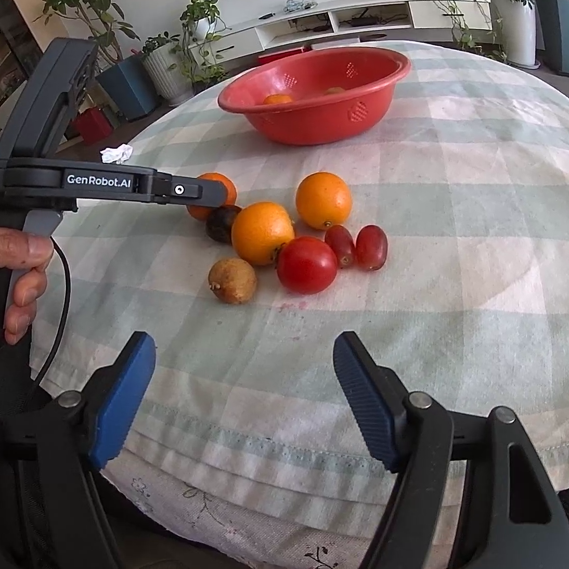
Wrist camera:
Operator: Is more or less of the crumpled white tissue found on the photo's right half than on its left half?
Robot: less
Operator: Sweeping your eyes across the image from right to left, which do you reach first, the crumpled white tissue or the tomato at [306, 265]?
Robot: the tomato
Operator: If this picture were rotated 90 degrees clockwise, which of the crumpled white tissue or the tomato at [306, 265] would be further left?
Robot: the tomato
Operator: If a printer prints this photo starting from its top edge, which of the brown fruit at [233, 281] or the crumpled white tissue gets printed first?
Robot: the crumpled white tissue
